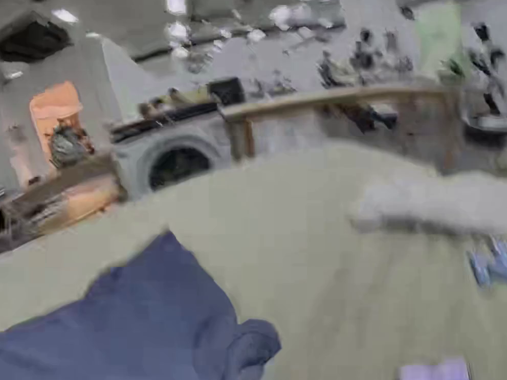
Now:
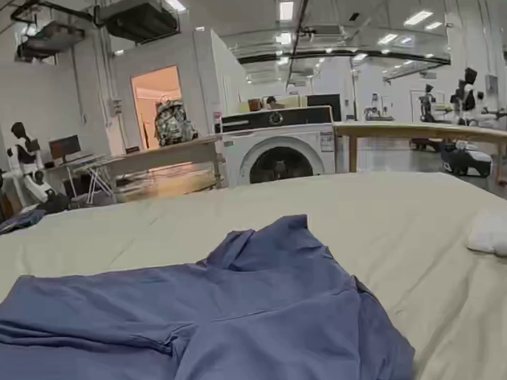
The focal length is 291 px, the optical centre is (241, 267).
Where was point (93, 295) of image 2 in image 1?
[7, 353]
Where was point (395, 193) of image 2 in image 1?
[283, 176]
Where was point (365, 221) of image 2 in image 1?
[247, 216]
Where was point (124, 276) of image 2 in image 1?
[29, 329]
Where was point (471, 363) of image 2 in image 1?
[348, 358]
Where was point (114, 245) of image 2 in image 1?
[21, 295]
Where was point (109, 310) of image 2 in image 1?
[20, 366]
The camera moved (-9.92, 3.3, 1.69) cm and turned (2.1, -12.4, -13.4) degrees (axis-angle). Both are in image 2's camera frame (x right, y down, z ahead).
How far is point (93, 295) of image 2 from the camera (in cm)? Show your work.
Same point in image 1: (7, 353)
Lens distortion: too large to triangulate
Estimated depth ≈ 45.7 cm
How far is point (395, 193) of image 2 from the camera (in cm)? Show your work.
Same point in image 1: (283, 176)
Lens distortion: too large to triangulate
Estimated depth ≈ 73.8 cm
